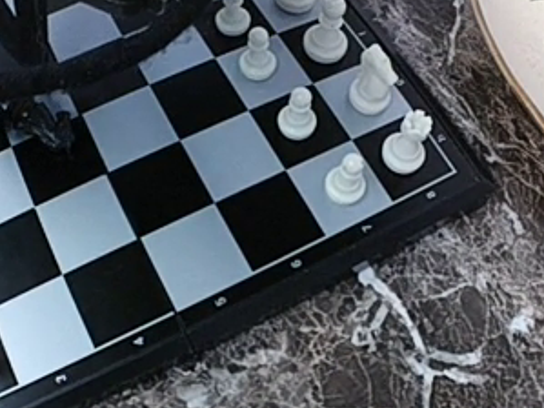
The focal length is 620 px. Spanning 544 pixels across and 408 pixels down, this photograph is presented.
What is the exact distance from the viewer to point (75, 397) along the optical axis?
20.7 centimetres

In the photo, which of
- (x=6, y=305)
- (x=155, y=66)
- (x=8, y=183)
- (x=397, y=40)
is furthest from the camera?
(x=397, y=40)

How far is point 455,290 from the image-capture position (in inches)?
9.84

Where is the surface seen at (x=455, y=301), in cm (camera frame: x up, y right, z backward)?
(-3.9, 7.6, -24.8)

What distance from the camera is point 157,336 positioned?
0.715 feet

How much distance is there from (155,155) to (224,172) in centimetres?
2.9

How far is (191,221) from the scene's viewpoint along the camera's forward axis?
9.35 inches

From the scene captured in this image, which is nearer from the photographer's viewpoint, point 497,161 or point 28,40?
point 28,40

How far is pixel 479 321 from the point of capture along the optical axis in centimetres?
24.5

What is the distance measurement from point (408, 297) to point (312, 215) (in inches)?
2.05

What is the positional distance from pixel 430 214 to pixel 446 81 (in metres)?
0.083

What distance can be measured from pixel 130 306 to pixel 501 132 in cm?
18.8

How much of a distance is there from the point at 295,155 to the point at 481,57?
124 mm

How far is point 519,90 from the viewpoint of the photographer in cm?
26.1

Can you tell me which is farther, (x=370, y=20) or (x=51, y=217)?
(x=370, y=20)

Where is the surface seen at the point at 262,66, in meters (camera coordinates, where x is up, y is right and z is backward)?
(0.058, -0.004, -0.262)

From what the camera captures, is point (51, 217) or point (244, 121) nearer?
point (51, 217)

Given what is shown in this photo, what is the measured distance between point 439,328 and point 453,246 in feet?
0.121

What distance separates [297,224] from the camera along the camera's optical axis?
0.786ft

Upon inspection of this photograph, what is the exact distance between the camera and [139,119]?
255mm

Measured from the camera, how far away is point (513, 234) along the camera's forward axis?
26.2 centimetres

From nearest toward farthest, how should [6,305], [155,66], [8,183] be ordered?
[6,305], [8,183], [155,66]

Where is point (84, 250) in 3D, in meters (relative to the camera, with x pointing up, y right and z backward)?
(-0.017, -0.071, -0.230)
